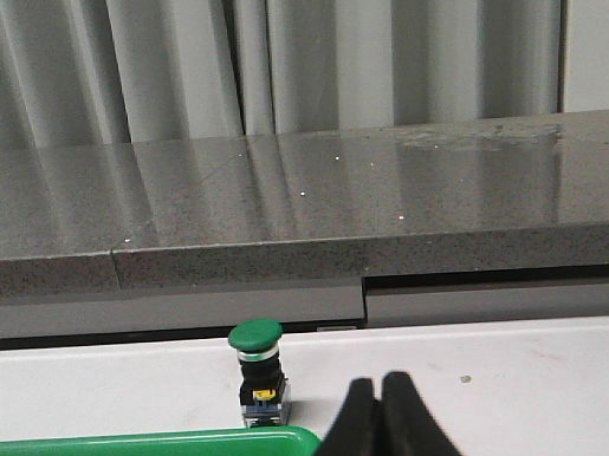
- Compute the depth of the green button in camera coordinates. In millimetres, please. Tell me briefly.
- The distance between the lens and the green button is 413 mm.
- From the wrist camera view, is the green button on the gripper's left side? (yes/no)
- Yes.
